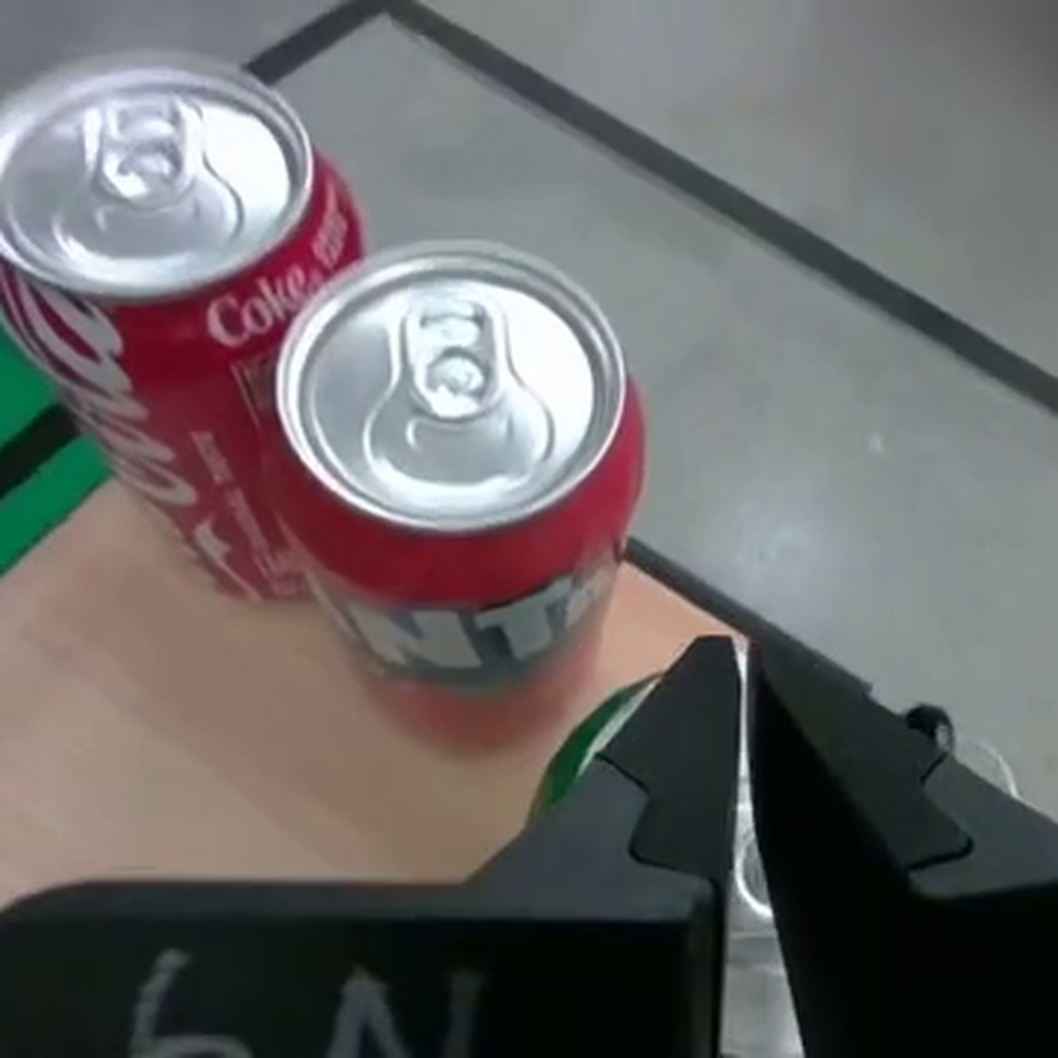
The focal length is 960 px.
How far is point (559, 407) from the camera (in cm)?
15.2
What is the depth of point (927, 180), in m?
1.774
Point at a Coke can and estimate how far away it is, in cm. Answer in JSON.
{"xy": [166, 218], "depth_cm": 15.5}
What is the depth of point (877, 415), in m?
1.522
